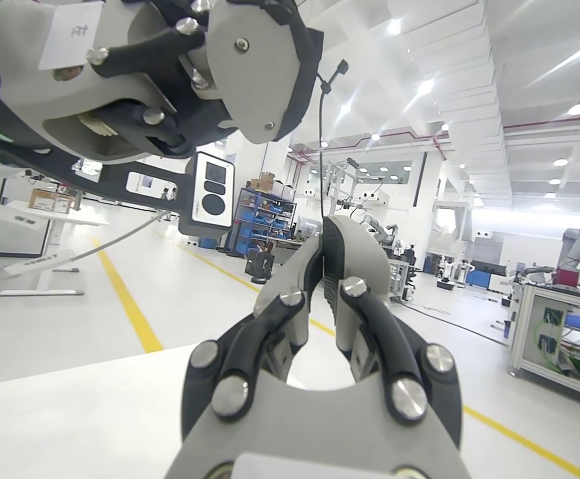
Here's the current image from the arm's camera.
The photo places point (x=333, y=137) at a depth of 20.0ft.
The photo places point (x=301, y=225) at a depth of 14.6ft.
The photo places point (x=391, y=149) at a depth of 19.9ft.
The photo places point (x=397, y=50) at a depth of 10.1ft.
